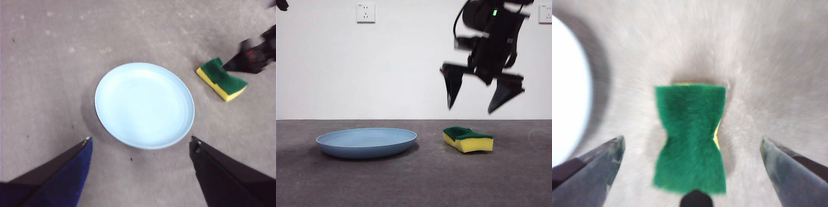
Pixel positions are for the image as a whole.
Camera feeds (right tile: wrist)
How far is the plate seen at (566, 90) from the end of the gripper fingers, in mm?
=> Roughly 171 mm.
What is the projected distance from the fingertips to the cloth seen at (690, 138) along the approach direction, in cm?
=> About 3.5 cm, forward only.
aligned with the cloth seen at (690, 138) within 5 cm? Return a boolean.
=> True
